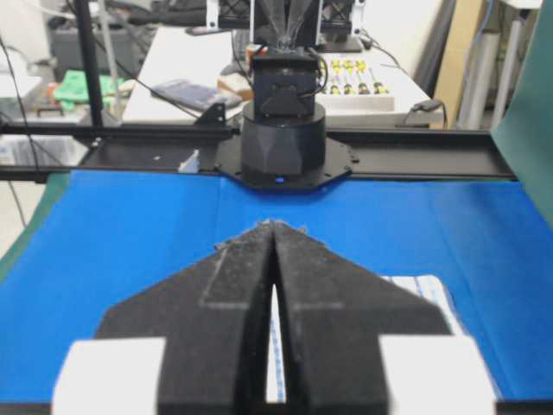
Question: How far off is the surface at (311, 73) from whoever took this picture, in inches?
Answer: approx. 24.4 in

Question: what is distance of the surface at (267, 70) to the camera
(Unit: inches)
Answer: approx. 24.5 in

Question: Distance from the surface at (311, 73) to the surface at (267, 70), in inches?
Answer: approx. 1.9 in

